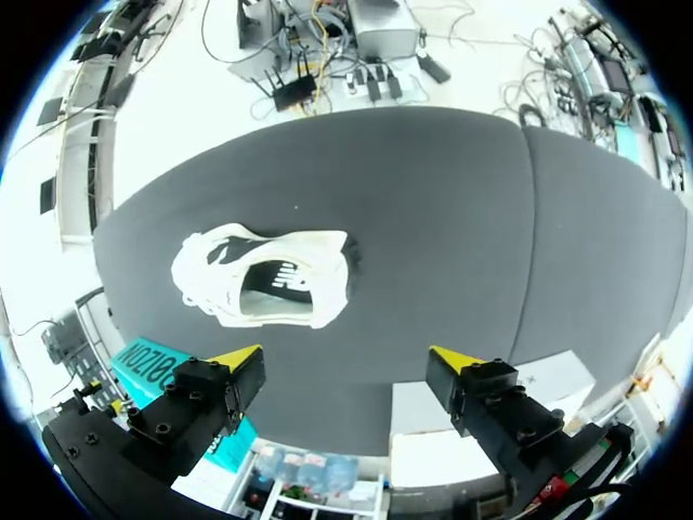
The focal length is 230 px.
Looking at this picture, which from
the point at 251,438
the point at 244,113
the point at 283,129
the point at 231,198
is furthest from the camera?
the point at 244,113

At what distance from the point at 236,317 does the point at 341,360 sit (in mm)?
190

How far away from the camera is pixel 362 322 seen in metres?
0.31

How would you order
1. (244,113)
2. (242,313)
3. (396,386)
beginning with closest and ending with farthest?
(242,313), (396,386), (244,113)

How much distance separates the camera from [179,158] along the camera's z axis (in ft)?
3.58

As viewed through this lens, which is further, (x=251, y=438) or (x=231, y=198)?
(x=251, y=438)

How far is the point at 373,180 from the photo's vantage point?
252 mm

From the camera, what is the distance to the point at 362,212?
266 millimetres

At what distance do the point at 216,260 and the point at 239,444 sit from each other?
0.49 metres

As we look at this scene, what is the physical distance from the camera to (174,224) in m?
0.32

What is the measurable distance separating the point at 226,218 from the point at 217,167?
81 millimetres

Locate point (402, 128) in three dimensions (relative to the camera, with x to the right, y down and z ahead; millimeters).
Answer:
(64, -160, 227)

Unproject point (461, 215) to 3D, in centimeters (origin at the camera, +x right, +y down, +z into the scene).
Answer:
(13.7, -6.1, 24.5)

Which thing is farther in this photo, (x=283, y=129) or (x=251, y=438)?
(x=251, y=438)

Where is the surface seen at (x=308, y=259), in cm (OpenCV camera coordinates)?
(-3.6, -0.6, 20.7)

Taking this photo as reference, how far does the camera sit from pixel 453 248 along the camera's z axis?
0.26m

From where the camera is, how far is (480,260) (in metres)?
0.26

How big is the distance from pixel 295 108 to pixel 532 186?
0.95 metres

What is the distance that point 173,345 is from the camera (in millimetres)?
431

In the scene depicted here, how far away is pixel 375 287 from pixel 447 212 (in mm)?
130

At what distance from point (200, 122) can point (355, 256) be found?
1.45 m

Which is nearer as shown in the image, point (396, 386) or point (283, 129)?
point (283, 129)

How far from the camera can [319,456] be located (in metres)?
1.74
